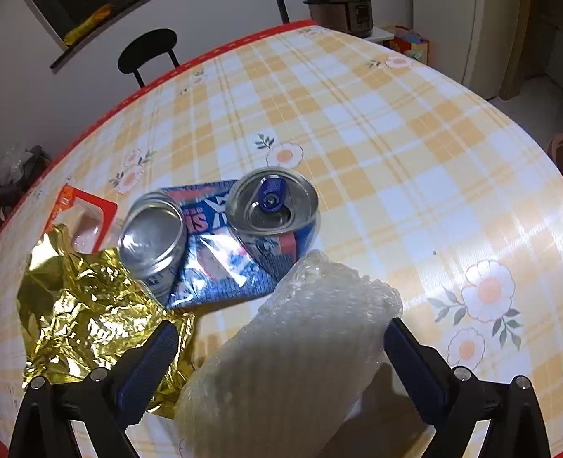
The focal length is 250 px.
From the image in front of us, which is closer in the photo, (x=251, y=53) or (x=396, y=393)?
(x=396, y=393)

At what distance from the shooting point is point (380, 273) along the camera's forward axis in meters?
0.14

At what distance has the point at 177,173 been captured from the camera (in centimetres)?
22.4

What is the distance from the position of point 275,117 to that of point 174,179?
0.11m

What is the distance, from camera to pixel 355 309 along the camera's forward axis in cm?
10.5

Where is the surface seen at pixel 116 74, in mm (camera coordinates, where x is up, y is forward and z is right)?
(736, 824, -752)

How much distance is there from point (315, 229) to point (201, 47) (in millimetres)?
1243

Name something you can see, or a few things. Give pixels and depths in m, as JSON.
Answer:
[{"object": "gold foil", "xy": [86, 316], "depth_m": 0.119}, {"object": "bubble wrap", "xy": [301, 358], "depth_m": 0.096}, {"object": "crushed can", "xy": [269, 211], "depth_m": 0.145}, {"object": "desk", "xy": [424, 110], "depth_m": 0.172}]

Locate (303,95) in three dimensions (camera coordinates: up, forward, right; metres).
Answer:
(0.135, 0.231, 0.022)

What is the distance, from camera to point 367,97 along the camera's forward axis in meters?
0.20

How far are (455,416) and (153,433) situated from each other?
0.632 ft

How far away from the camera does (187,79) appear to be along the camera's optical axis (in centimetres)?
32.2

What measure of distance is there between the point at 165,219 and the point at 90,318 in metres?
0.08

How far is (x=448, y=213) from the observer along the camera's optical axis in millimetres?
142

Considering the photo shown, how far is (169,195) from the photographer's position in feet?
0.51

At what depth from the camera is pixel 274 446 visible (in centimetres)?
8.4

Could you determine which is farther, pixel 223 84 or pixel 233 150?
pixel 223 84

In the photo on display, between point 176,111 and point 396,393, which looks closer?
point 396,393
